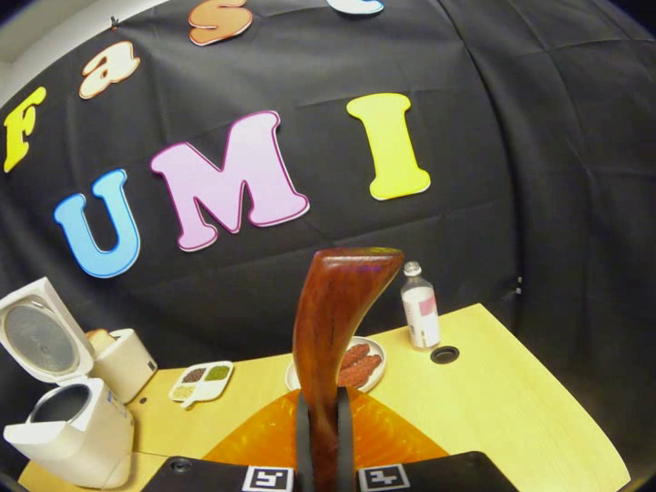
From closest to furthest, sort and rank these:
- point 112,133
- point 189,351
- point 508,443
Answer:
point 508,443
point 112,133
point 189,351

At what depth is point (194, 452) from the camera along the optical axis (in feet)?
1.124

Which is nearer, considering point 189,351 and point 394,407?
point 394,407

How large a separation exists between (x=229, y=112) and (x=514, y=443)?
90.2 centimetres

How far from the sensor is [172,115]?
0.607 m

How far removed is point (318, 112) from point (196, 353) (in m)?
0.840

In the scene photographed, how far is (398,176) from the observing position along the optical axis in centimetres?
66.8

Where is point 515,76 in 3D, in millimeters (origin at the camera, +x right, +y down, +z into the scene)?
(474, -492, 491)

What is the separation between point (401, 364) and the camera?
1.594 ft

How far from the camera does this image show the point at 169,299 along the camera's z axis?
71.9 cm

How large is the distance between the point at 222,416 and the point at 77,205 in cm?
78.2

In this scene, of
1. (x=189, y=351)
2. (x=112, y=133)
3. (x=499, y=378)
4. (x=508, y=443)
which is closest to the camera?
(x=508, y=443)

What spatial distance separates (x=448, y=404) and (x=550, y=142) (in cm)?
67.1

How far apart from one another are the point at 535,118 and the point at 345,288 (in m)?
0.751

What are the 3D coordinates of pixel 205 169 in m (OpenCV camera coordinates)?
(-0.299, -0.218, 0.647)

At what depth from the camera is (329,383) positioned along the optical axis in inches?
4.03

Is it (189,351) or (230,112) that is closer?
(230,112)

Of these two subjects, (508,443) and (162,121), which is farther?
(162,121)

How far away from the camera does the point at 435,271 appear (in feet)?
2.377

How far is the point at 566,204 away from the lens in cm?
51.4

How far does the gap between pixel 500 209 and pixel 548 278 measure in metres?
0.259

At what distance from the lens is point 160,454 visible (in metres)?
0.332

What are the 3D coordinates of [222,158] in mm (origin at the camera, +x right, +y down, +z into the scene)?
(-253, -245, 644)
